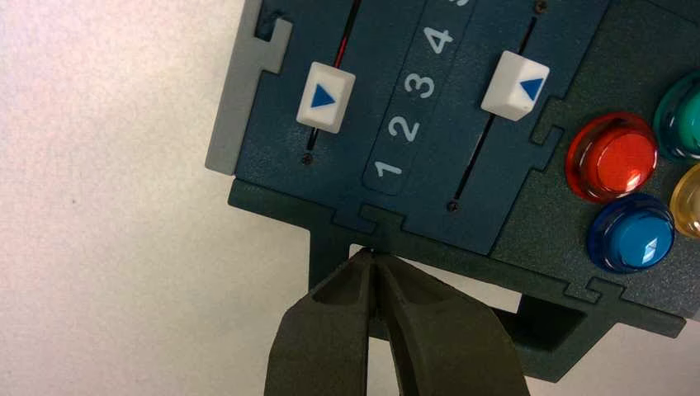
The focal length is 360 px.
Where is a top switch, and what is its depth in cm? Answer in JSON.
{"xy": [521, 74], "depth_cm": 10.6}
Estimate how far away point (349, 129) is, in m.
0.12
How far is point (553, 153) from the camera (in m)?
0.13
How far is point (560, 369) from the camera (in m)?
0.16
